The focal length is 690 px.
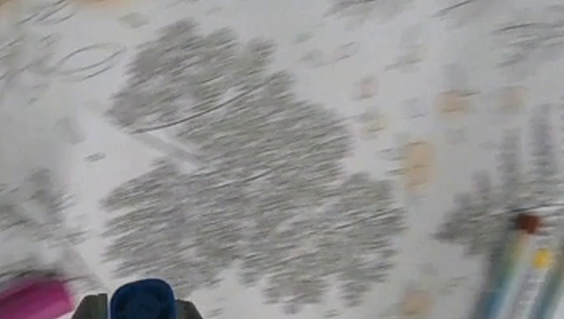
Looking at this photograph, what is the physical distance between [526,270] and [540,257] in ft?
0.035

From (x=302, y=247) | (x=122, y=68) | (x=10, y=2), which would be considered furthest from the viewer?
(x=302, y=247)

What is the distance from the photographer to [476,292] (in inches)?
11.93

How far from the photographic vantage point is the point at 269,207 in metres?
0.240

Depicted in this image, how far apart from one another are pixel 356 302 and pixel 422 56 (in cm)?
9.3

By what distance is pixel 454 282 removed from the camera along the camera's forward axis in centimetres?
29.5

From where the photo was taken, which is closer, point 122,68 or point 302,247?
point 122,68

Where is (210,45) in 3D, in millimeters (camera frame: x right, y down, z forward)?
(-23, -35, 219)

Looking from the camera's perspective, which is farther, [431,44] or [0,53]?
[431,44]

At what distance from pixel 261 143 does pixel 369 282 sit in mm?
75

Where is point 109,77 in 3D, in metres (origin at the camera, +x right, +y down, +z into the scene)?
(-0.051, -0.024, 0.202)

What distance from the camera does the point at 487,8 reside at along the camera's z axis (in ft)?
0.917

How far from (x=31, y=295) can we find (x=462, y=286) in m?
0.181

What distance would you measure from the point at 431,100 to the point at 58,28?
14.3cm

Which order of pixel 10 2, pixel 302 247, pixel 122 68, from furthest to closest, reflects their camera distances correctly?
pixel 302 247, pixel 122 68, pixel 10 2

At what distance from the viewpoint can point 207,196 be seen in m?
0.226

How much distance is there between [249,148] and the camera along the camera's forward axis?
0.760 feet

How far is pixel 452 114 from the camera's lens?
0.279 meters

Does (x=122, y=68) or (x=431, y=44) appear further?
(x=431, y=44)

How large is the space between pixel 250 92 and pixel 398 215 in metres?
0.082

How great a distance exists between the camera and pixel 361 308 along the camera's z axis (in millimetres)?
270

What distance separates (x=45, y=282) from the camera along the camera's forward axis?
198 mm

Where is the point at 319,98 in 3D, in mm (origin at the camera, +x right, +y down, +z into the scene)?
(12, -20, 244)
